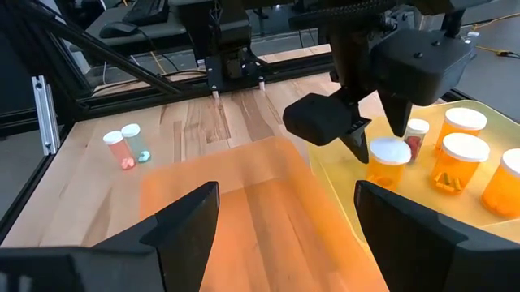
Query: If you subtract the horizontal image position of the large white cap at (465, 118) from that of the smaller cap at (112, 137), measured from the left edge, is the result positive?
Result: no
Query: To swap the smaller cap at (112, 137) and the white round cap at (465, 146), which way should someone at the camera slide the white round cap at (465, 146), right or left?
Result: left
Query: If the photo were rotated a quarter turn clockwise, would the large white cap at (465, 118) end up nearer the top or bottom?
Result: bottom
